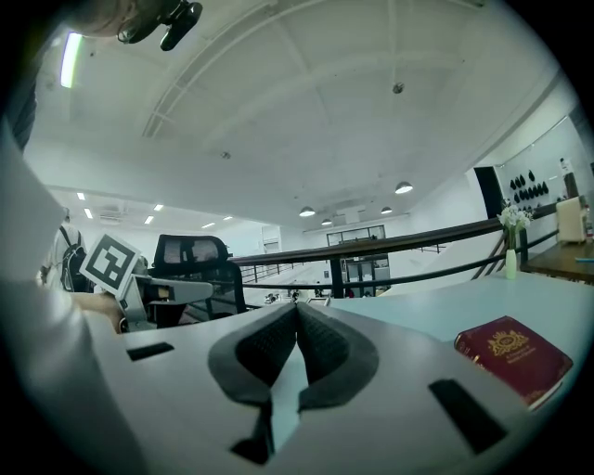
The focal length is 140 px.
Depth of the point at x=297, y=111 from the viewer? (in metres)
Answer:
2.05
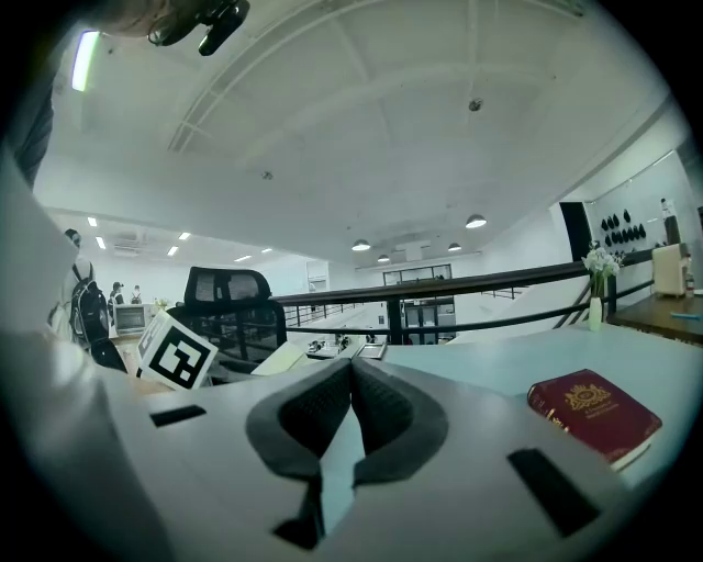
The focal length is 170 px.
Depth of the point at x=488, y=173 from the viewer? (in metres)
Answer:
2.62
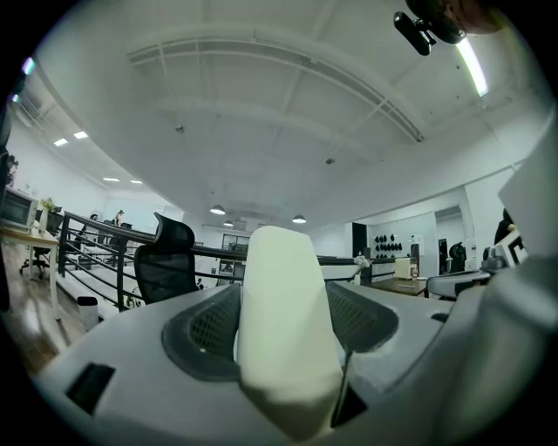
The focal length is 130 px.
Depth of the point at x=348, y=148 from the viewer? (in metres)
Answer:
2.71
